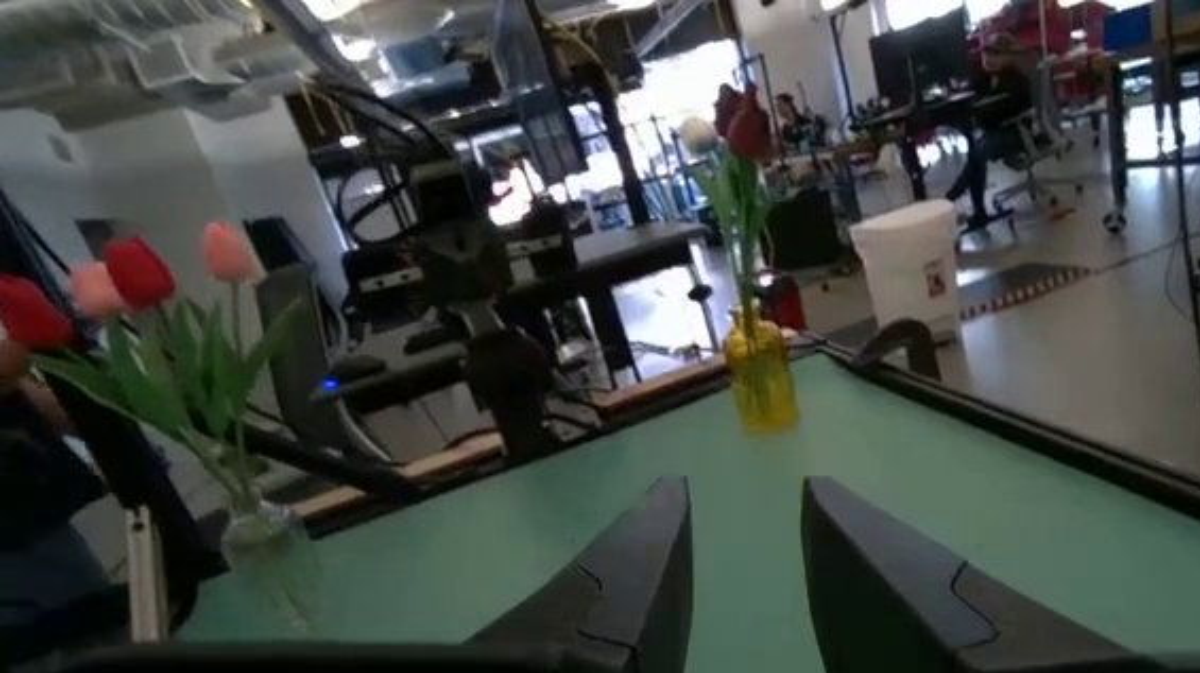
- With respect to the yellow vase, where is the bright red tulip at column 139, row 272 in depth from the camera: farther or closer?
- Closer.
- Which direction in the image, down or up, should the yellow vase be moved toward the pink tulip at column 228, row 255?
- Up.
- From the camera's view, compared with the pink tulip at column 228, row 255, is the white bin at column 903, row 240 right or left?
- Right.
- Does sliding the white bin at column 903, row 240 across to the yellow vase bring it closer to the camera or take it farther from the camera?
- Closer.
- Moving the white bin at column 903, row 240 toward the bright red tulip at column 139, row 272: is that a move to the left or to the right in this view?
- Left.
